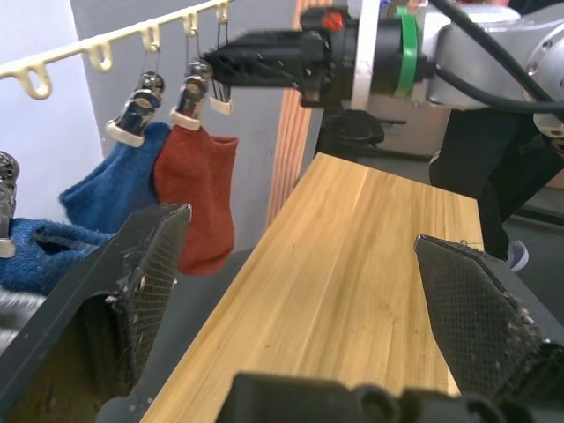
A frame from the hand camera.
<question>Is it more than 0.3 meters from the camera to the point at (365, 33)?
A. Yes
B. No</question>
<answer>B</answer>
